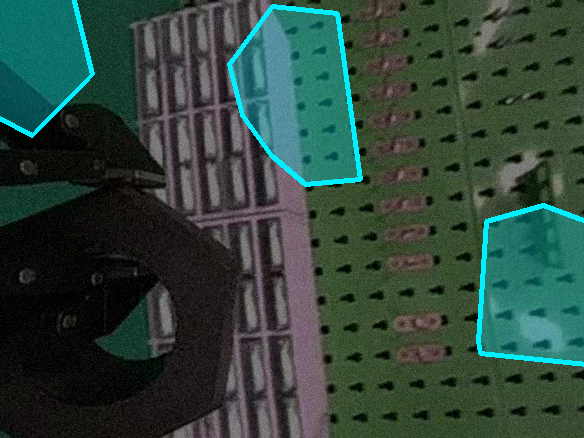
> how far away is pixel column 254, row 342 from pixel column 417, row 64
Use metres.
About 0.53 m
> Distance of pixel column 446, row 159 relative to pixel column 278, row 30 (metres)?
About 0.35 m
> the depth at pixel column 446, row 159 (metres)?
About 0.64 m
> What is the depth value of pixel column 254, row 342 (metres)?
About 0.54 m
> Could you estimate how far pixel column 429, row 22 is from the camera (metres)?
About 0.67 m
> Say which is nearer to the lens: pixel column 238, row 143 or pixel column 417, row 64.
Pixel column 238, row 143
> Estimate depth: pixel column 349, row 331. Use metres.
About 0.66 m
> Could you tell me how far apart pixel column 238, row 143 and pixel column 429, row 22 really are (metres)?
About 0.40 m
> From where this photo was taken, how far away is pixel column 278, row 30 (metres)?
About 0.66 m
